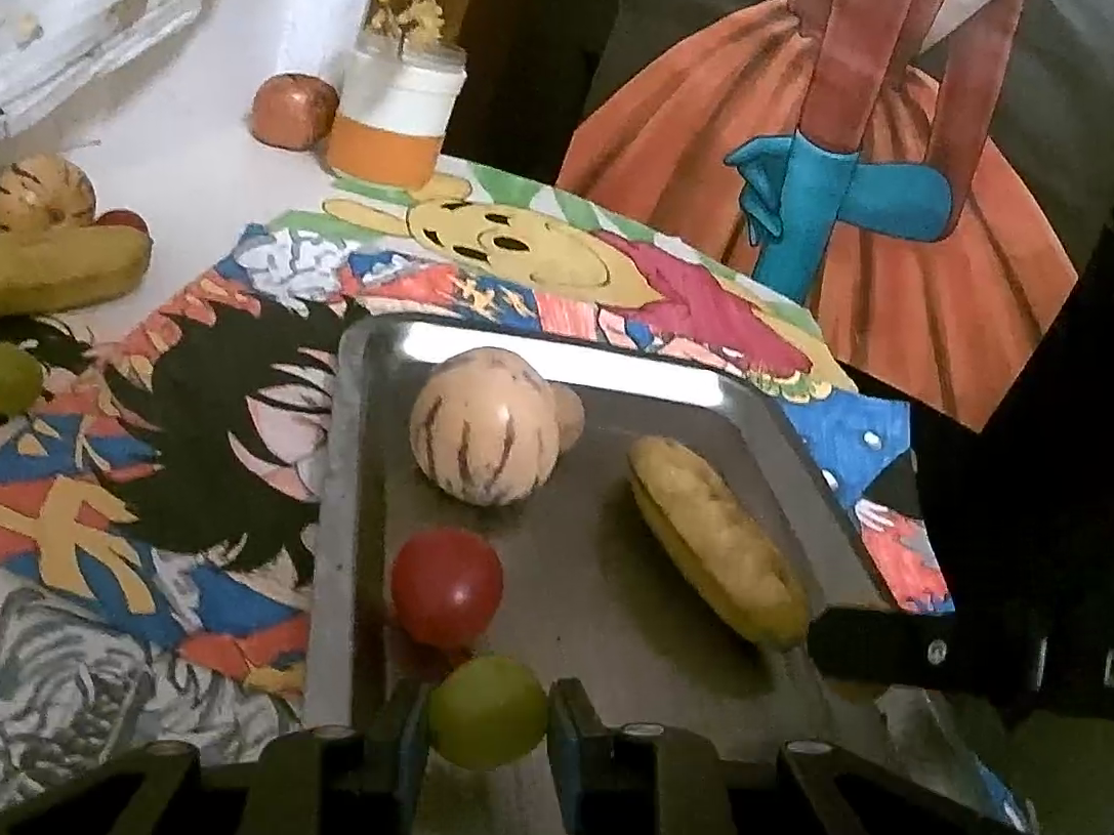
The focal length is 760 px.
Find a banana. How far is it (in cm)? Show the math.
Position in the image: (716, 539)
Edge pixels: (680, 572), (750, 515)
Apparent size = √((750 - 680)² + (572 - 515)²) = 90 px
Real size ≈ 2.9 cm
Depth = focal length × real size / apparent size = 760 × 2.9 / 90 = 24.5 cm
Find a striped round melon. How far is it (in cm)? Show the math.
Position in the image: (486, 442)
Edge pixels: (425, 384), (551, 474)
Apparent size = √((551 - 425)² + (474 - 384)²) = 155 px
Real size ≈ 5.0 cm
Depth = focal length × real size / apparent size = 760 × 5.0 / 155 = 24.5 cm
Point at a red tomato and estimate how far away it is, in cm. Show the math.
Position in the image: (447, 587)
Edge pixels: (420, 645), (468, 530)
Apparent size = √((468 - 420)² + (645 - 530)²) = 125 px
Real size ≈ 3.2 cm
Depth = focal length × real size / apparent size = 760 × 3.2 / 125 = 19.5 cm
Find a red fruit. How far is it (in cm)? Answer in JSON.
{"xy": [122, 219], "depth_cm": 29.6}
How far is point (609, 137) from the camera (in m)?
0.71
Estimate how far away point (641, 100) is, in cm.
67.9
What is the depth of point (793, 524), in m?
0.29
